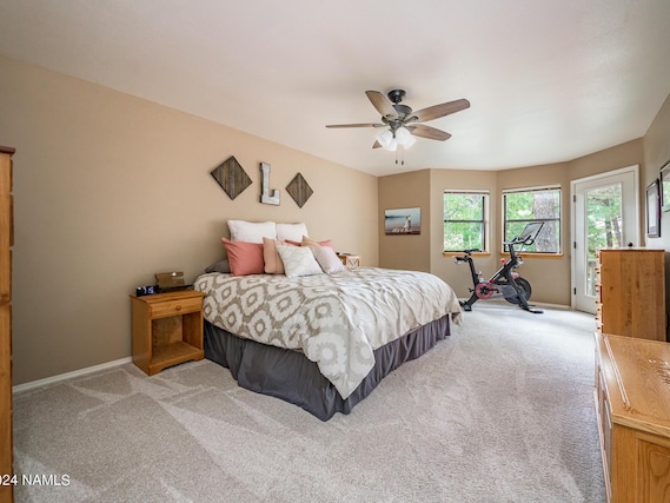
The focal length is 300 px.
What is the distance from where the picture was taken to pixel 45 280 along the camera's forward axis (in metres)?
2.47

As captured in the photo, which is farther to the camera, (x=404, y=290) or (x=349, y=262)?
(x=349, y=262)

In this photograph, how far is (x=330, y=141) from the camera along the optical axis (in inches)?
158

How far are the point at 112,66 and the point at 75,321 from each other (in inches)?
81.7

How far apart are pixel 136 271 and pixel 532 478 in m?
3.34

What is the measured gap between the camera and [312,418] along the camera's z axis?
1.89 metres

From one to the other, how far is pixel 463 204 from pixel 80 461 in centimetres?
584

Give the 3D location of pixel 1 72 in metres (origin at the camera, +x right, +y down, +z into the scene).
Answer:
(-2.41, -1.30, 2.30)

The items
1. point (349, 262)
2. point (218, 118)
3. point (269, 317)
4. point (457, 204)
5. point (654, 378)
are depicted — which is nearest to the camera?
point (654, 378)

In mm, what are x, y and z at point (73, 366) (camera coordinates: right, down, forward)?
(-2156, 958, 2588)

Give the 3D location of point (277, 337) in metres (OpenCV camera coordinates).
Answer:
(-0.40, 0.62, 2.15)

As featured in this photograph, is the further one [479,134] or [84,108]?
[479,134]

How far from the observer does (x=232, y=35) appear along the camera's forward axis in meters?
1.99

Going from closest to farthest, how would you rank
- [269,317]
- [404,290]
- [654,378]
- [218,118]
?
[654,378]
[269,317]
[404,290]
[218,118]

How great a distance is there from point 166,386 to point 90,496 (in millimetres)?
1018

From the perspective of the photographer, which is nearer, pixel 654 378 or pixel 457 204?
pixel 654 378

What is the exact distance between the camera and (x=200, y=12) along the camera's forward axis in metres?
1.79

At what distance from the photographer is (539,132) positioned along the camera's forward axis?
3.53 metres

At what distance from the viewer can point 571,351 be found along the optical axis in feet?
9.42

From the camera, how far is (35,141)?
2.42 metres

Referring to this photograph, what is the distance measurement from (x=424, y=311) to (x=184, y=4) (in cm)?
281

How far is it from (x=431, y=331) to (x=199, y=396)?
2.19 metres

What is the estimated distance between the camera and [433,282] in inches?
125
